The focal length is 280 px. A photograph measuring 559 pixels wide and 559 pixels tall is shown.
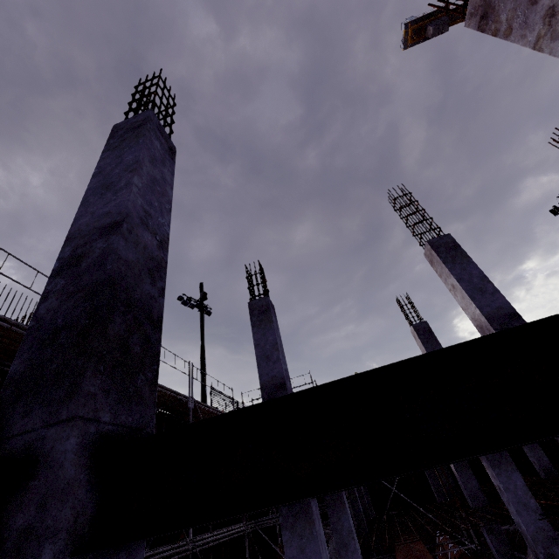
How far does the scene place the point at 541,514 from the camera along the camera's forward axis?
7363 mm

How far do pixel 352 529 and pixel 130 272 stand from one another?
1016cm

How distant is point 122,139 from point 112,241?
2.03 metres

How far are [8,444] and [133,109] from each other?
14.8ft

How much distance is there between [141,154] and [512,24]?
4446 millimetres

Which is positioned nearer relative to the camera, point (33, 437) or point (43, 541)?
point (43, 541)

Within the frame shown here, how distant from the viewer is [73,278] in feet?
6.80

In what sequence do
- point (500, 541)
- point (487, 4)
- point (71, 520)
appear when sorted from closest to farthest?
point (71, 520) → point (487, 4) → point (500, 541)

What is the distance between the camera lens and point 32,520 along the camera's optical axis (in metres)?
1.16

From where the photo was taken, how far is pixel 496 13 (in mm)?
3322

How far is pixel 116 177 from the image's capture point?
2.88m

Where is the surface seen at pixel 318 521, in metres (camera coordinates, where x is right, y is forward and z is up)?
(0.69, 4.97, -4.31)

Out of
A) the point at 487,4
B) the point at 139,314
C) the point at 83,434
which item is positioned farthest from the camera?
the point at 487,4

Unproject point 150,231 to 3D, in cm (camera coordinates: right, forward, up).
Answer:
(-125, 270, 47)

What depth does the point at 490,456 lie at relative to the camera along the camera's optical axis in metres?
8.28

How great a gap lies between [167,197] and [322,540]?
6.08 metres

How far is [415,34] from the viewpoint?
42906mm

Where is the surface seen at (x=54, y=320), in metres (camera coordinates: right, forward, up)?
(-1.50, 1.86, -0.27)

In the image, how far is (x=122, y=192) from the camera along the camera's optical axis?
104 inches

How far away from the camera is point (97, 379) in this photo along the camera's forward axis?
1.57 meters

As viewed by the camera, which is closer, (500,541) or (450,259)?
(450,259)

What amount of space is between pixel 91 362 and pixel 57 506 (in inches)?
25.2

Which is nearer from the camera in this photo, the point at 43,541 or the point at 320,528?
the point at 43,541
